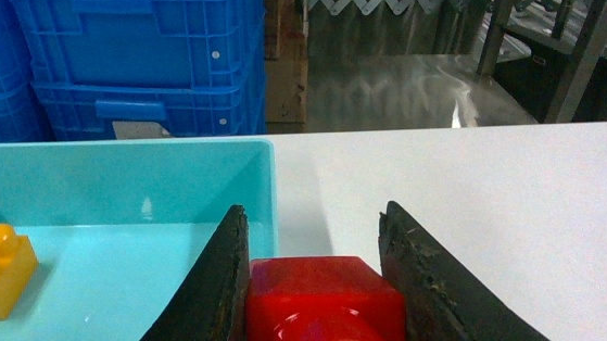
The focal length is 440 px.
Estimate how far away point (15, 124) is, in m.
0.643
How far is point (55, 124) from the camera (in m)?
0.681
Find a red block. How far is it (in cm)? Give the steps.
Pixel: (324, 318)
Opposite edges: (247, 320), (404, 320)
Apparent span = 404 - 247 = 157 px
Real span ≈ 2.9 cm
Distance from the camera = focal length × real span / apparent span = 440 × 2.9 / 157 = 8.1 cm
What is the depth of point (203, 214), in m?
0.447
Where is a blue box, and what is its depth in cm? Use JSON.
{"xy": [186, 32], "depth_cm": 58.4}
